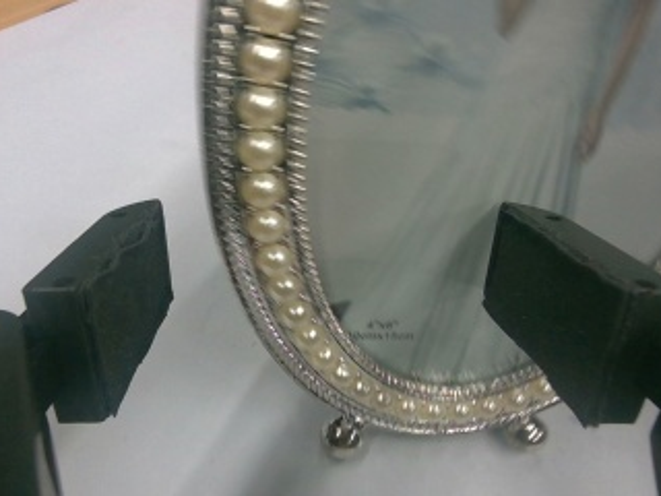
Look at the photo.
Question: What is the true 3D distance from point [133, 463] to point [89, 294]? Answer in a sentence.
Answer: A straight line from point [133, 463] to point [89, 294] would be 0.084 meters long.

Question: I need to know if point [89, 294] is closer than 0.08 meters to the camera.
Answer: yep

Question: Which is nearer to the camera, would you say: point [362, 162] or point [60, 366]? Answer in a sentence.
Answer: Between point [60, 366] and point [362, 162], the nearer to the camera turns out to be point [60, 366].

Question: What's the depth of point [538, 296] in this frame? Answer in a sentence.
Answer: The camera depth at point [538, 296] is 0.085 meters.

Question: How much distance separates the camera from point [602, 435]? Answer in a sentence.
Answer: The camera's distance to point [602, 435] comes out to 0.153 meters.

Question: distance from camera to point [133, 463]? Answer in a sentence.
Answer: The image puts point [133, 463] at a depth of 0.121 meters.

